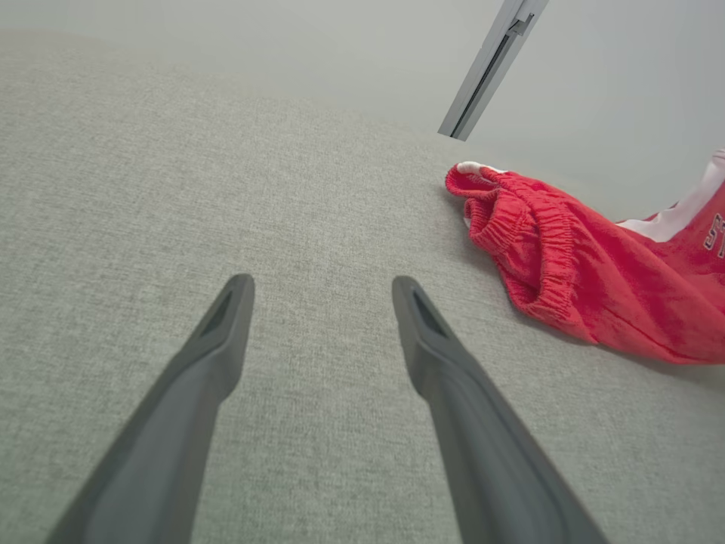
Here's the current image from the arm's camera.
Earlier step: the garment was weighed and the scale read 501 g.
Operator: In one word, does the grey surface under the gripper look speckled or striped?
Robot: Speckled
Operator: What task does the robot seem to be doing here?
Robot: It seems to be getting ready to pick up or handle a piece of clothing.
Operator: Pick the nearer of the surface at column 504, row 442 and the spot near column 532, row 241.
Robot: That's the surface at column 504, row 442.
Operator: Estimate the distance between the camera and the surface at column 108, row 403. No need to be exact.
Robot: The surface at column 108, row 403 sits about 0.12 meters away.
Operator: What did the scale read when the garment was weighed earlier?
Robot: The scale read 501 g.
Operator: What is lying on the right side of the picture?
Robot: A crumpled red and white garment
Operator: For the log: distance between the spot near column 532, row 241 and the surface at column 451, row 222? No need to be exact.
Robot: approx 0.07 meters
Operator: Estimate depth: the surface at column 422, row 22. No need to be exact.
Robot: It's about 0.62 meters away.
